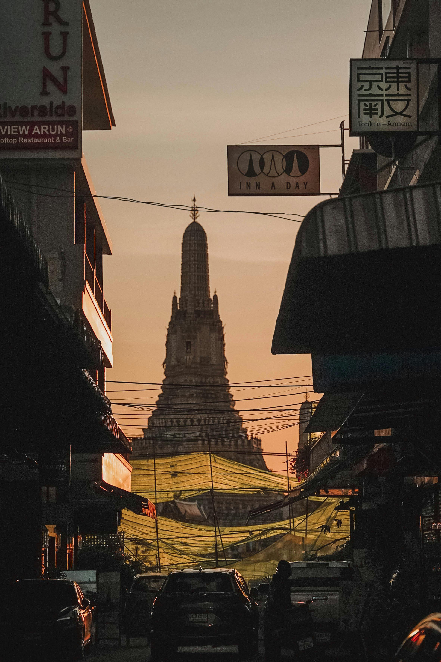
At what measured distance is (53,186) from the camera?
3410cm

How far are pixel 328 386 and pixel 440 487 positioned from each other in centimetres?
1308

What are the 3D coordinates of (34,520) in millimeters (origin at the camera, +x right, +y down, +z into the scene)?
(-5540, 5640, 33088)

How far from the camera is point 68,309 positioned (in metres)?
24.7

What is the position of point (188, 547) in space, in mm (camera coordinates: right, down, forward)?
(-1935, 13104, 67420)

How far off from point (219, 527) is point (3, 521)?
37154mm

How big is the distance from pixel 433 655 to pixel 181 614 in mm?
12593

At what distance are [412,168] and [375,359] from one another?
35.4 ft

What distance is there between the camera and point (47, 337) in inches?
585

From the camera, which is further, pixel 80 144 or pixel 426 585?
pixel 80 144

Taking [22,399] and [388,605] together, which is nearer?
[388,605]

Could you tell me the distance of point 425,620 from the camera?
6.36 metres

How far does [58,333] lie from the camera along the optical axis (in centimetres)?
1472

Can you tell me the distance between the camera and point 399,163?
2405 centimetres

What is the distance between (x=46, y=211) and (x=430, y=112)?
697 inches

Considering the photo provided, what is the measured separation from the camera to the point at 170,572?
62.8 ft

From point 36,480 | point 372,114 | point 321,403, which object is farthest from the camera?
point 36,480

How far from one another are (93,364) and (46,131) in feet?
53.5

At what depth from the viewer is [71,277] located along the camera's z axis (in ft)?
112

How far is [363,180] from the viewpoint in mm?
24600

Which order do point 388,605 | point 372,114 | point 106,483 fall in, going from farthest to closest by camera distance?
point 106,483 → point 372,114 → point 388,605

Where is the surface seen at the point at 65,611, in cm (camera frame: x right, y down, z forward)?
(-248, 448, 1778)
